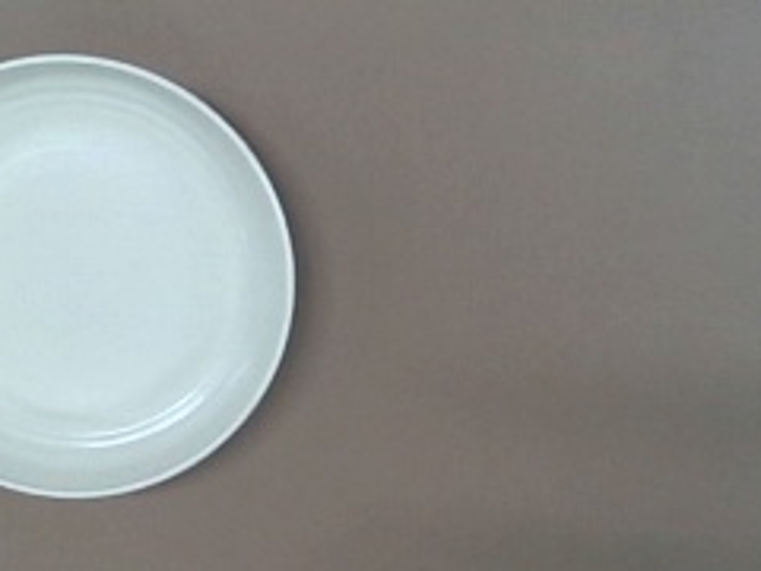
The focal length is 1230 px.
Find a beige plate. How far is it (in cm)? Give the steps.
Location: (68, 277)
Opposite edges: (69, 55), (69, 496)
Span in pixels = 496 − 55 = 441 px
Real span ≈ 20.3 cm
Distance from the camera = focal length × real span ÷ span in pixels = 1230 × 20.3 ÷ 441 = 56.6 cm
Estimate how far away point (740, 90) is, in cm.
54.6
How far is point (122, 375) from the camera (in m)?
0.57
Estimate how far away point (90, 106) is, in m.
0.54
